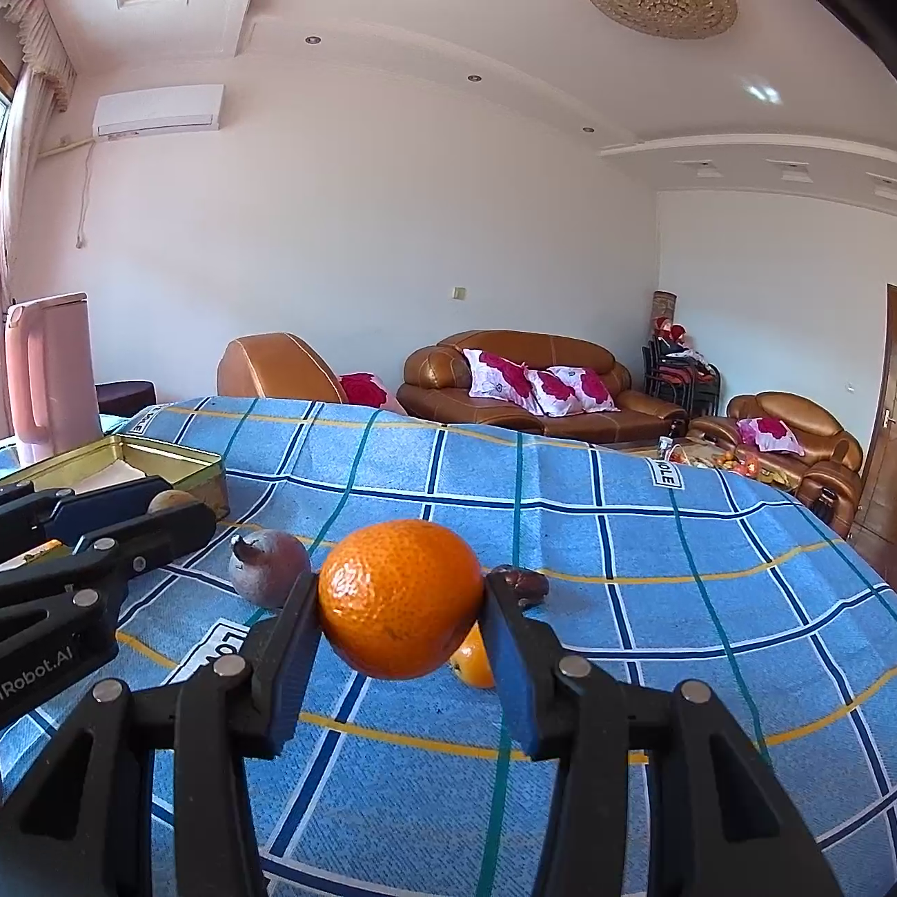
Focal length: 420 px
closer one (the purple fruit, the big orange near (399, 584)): The big orange
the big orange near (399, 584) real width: 4.1 cm
